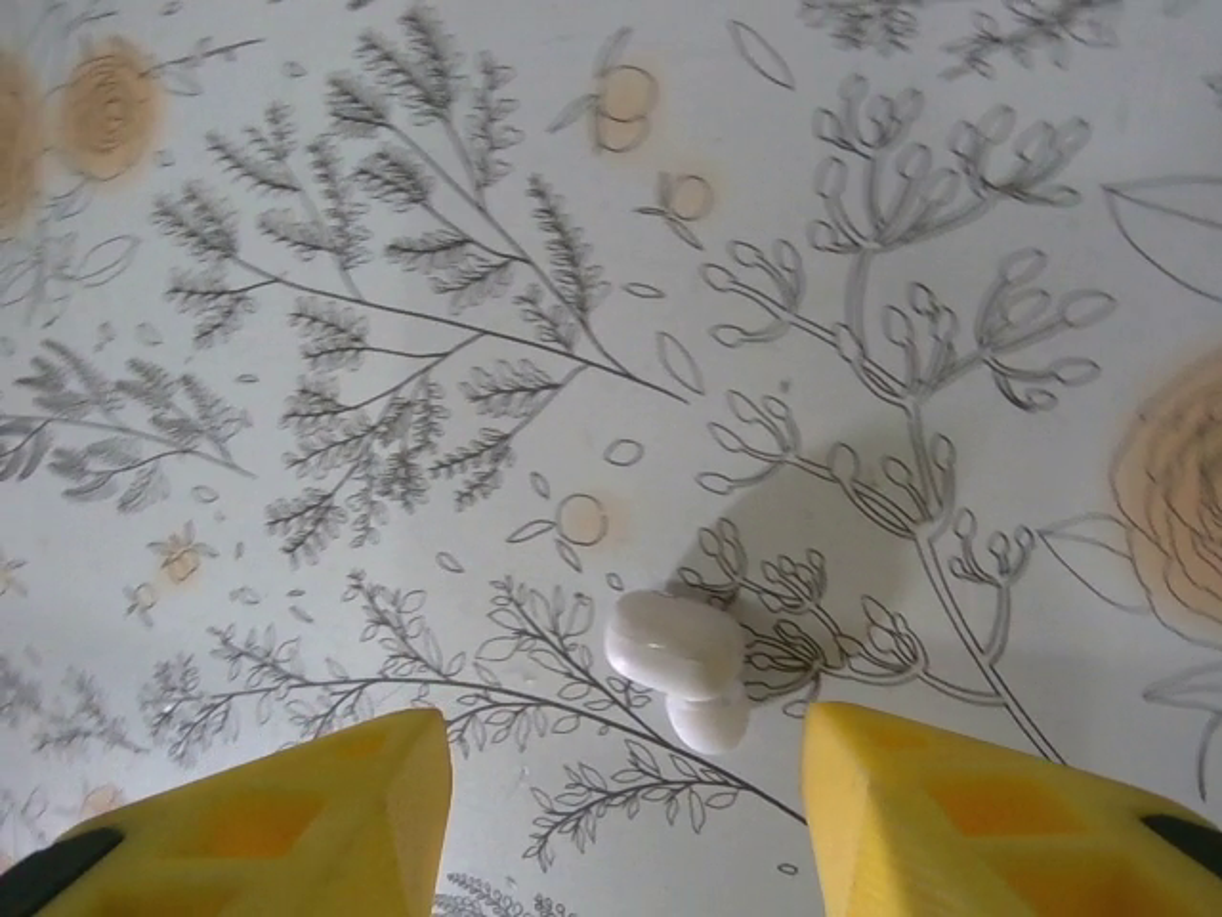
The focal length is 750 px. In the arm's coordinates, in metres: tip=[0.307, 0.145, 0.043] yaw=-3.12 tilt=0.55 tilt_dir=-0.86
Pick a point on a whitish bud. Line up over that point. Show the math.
Whitish bud: pixel (673, 648)
Where the gripper would land: (672, 692)
Error right in the image: about -0.001 m
Error up in the image: about 0.006 m
Image right, in the arm's axes = (cos(yaw), sin(yaw)) = (cos(-3.12), sin(-3.12)) = (-1.000, -0.022)
Image up, in the arm's axes = (-sin(yaw), cos(yaw)) = (0.022, -1.000)
Move = error right * image right + error up * image up = -0.001 * (-1.000, -0.022) + 0.006 * (0.022, -1.000) = (0.001, -0.006) m
New position = tip + move = (0.307, 0.145) + (0.001, -0.006) = (0.308, 0.139) m
Length of the move = sqrt(0.001^2 + (-0.006)^2) = 0.006 m
Lined up to begin with (within 0.02 m)? 0.006 < 0.02, so yes
